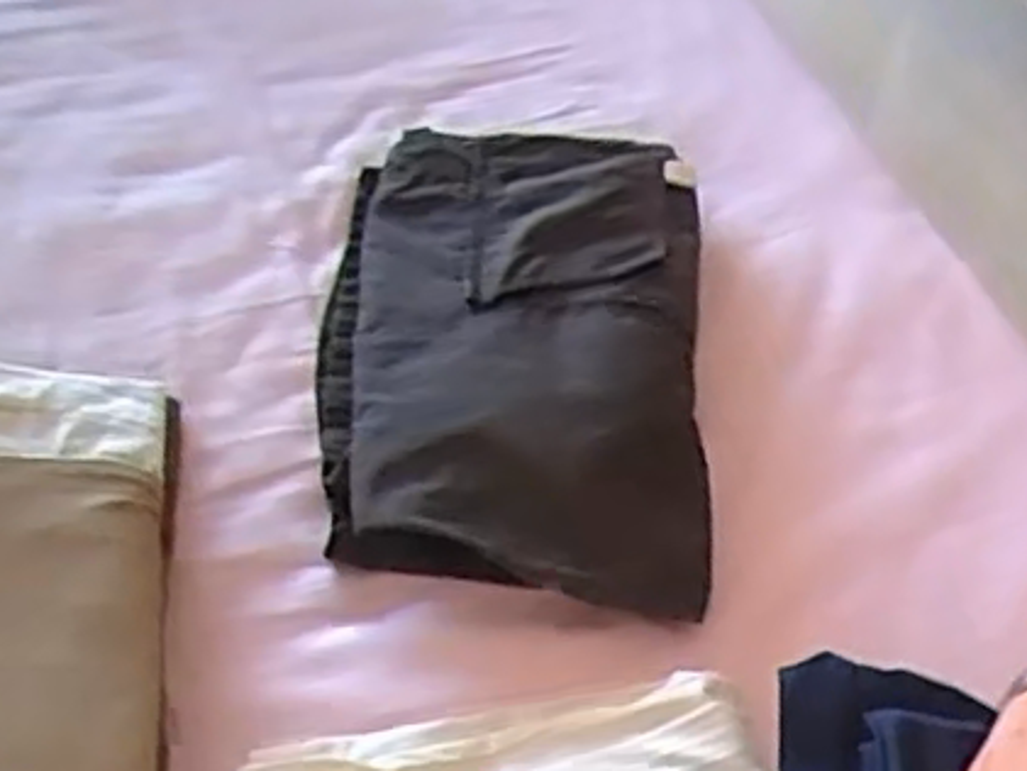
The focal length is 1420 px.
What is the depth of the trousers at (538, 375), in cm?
62.0
